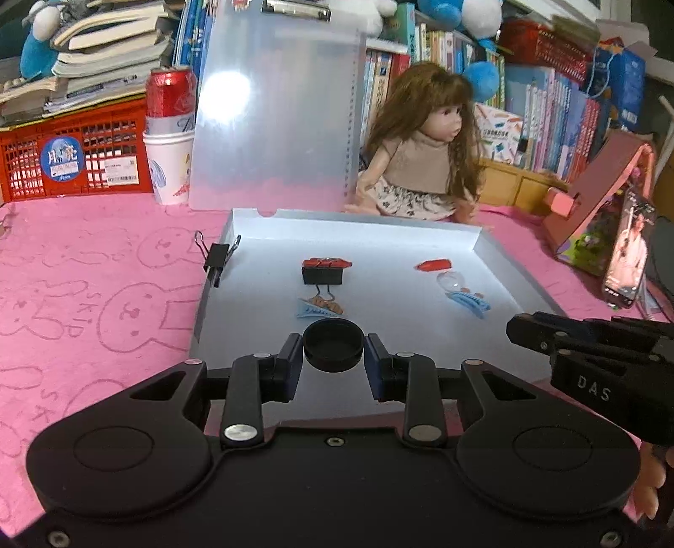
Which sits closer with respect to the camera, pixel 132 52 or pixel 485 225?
pixel 132 52

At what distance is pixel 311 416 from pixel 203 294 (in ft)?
0.34

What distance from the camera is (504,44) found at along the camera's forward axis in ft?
1.59

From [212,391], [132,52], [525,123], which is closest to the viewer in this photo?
[212,391]

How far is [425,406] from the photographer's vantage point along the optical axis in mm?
69

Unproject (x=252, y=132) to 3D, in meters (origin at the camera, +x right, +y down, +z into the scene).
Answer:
(-0.106, -0.171, 0.371)

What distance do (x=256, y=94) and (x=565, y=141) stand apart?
644 millimetres

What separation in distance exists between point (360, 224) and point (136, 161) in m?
0.34

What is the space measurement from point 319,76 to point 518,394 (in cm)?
43.3

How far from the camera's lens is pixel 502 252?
32.9 centimetres

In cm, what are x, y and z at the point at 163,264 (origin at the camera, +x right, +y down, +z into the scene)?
(-16.3, -0.1, 26.8)

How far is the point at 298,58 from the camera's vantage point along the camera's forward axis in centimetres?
36.5

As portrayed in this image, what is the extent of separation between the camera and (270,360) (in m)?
0.10

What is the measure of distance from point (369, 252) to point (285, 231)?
0.09 m

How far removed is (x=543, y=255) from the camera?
41.6 cm

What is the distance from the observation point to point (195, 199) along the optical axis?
363 mm

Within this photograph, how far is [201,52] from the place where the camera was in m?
0.33

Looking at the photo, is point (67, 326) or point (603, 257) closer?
point (67, 326)

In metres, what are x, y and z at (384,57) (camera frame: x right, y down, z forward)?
(0.076, -0.319, 0.403)

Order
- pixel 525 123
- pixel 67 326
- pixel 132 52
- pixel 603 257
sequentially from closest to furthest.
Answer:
pixel 67 326 → pixel 132 52 → pixel 603 257 → pixel 525 123

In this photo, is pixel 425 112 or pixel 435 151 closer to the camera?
pixel 425 112

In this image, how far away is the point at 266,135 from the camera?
1.240ft

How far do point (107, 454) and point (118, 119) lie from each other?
1.529 feet
